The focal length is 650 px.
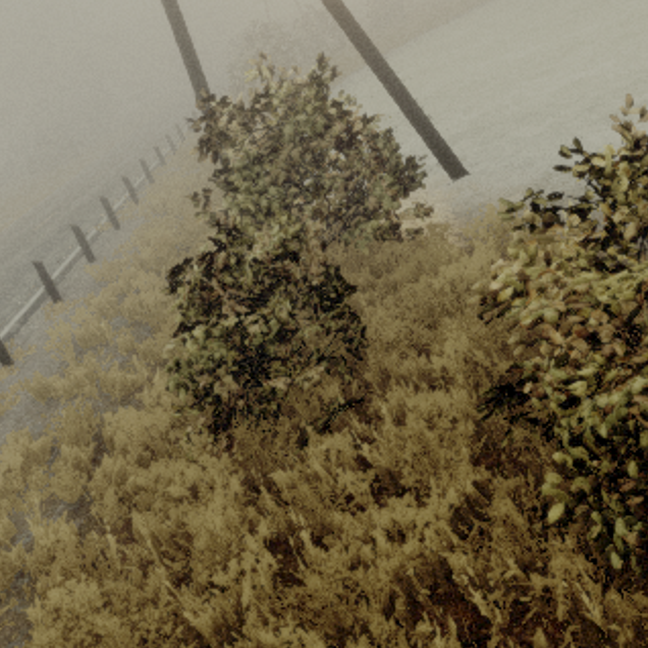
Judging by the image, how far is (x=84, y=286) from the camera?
44.4ft

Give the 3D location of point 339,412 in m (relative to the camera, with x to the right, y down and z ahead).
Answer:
(0.09, 0.77, 6.25)

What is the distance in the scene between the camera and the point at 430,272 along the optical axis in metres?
7.69

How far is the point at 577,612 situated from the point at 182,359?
10.6 ft

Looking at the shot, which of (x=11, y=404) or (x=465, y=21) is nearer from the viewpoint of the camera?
(x=11, y=404)

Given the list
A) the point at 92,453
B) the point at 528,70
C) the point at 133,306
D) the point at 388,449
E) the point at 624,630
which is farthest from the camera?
the point at 528,70

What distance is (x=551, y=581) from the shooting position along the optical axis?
3947 millimetres

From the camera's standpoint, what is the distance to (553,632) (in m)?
4.21

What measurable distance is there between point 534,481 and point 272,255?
2.59 meters

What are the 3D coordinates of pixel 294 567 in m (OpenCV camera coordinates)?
(-0.27, 1.78, 5.17)

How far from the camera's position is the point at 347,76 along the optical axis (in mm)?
29801

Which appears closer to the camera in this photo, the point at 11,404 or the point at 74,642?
the point at 74,642

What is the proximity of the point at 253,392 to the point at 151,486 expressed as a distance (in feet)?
4.43

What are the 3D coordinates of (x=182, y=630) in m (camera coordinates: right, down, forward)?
(-1.03, 2.12, 4.75)

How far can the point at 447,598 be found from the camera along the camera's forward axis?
459 centimetres

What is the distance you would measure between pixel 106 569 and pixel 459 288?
440 centimetres

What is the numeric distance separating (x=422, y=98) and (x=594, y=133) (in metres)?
8.77

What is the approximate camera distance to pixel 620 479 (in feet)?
13.1

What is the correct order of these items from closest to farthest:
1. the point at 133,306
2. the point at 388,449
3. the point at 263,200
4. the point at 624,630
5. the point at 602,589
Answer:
the point at 624,630, the point at 602,589, the point at 388,449, the point at 263,200, the point at 133,306

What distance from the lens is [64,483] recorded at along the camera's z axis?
6439mm

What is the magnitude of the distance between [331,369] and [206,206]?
330 cm

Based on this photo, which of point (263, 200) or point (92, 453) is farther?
point (263, 200)
